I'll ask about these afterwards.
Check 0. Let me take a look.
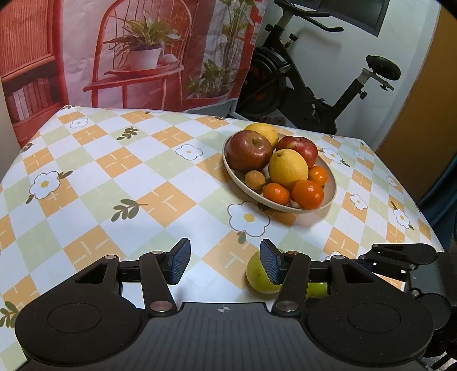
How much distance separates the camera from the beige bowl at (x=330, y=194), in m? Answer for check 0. Looks like 0.310 m.
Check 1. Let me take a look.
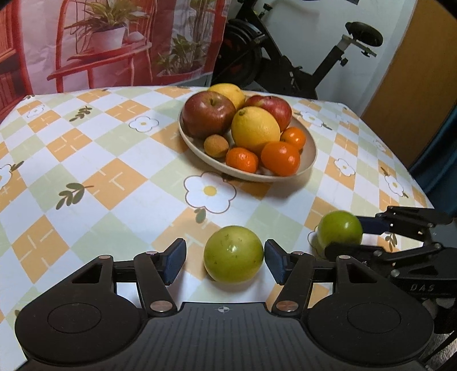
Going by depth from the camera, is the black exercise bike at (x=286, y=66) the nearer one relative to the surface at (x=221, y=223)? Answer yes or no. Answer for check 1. No.
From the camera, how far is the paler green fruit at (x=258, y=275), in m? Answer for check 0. The camera is 0.182 m from the paler green fruit at (x=258, y=275).
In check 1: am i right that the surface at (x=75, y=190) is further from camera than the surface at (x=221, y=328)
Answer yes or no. Yes.
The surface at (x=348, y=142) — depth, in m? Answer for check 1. The surface at (x=348, y=142) sits about 0.375 m away.
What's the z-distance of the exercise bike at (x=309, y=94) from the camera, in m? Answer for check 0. Its depth is about 0.998 m.
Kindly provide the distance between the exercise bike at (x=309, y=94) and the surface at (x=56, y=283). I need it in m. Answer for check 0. About 1.223 m, straight-line.
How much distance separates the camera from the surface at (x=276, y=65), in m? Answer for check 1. The depth is 1.048 m.
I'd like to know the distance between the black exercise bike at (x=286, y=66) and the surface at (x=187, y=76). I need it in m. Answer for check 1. approx 0.530 m
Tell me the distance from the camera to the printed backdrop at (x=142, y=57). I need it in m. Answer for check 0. That's 0.640 m.
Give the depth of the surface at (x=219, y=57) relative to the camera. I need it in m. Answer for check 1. 1.177 m, roughly.
